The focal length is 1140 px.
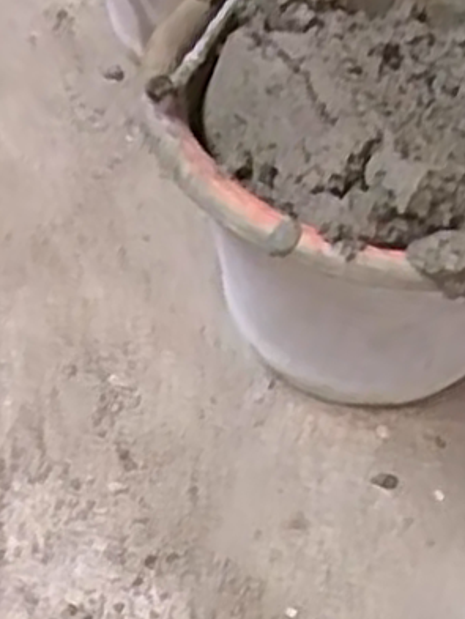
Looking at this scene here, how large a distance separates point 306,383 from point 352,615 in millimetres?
144

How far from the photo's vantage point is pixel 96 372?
2.154 ft

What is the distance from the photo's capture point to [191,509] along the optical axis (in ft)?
1.95

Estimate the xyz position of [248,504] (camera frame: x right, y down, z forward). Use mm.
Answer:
(8, 103, 594)

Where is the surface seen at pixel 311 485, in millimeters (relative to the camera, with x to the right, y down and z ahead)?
(42, 95, 606)

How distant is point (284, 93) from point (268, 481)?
199mm

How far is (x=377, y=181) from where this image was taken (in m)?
0.51

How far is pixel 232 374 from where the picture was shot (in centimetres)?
65.7

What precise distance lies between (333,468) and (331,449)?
1.2cm

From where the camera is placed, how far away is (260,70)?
1.877 feet

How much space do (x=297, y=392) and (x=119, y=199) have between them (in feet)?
0.68

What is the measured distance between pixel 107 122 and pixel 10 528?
35.8 cm

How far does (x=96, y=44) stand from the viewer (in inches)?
35.14

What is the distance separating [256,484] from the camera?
605 mm

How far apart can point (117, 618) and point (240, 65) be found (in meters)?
0.28

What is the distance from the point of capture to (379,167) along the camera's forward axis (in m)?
0.51

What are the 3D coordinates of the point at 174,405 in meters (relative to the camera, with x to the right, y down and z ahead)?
(-0.033, 0.055, 0.643)

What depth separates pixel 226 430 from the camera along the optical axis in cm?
63.0
